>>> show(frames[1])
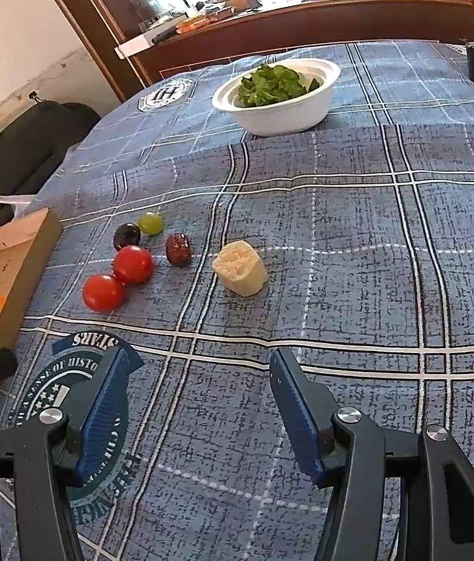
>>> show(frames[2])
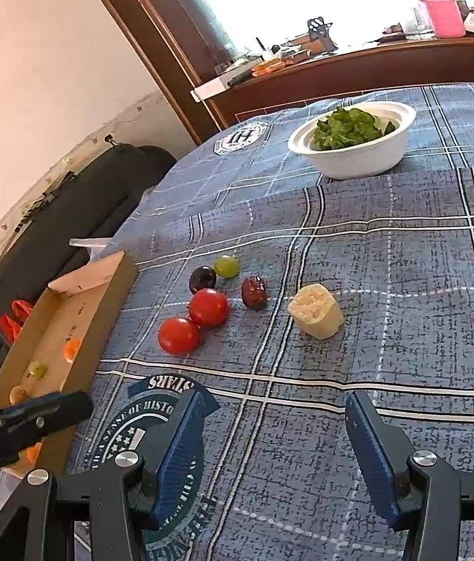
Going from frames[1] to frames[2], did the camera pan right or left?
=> left
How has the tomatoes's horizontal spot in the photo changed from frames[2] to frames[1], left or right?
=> left
